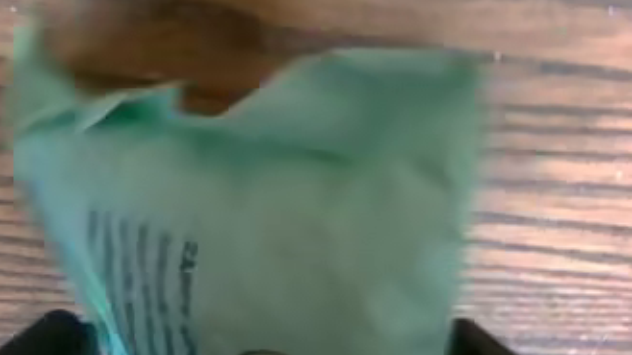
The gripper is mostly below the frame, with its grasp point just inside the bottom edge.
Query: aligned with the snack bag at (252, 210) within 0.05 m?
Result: Yes
